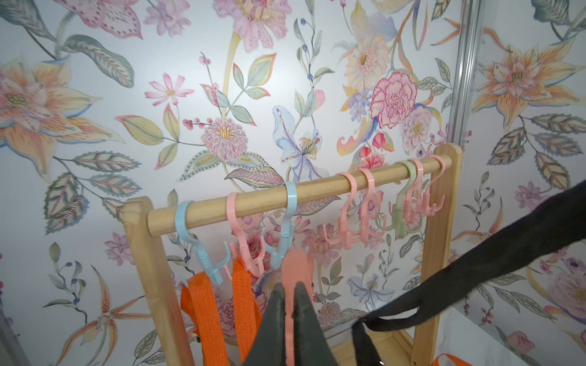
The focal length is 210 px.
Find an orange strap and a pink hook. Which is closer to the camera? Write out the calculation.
Orange strap: pixel (247, 314), depth: about 25.1 cm
Pink hook: pixel (253, 263), depth: about 27.7 cm
Comparison: 25.1 < 27.7
Answer: orange strap
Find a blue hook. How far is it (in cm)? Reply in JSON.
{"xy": [287, 227], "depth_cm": 29.1}
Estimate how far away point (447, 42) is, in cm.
62.0
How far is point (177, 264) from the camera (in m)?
0.494
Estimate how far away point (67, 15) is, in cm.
33.7
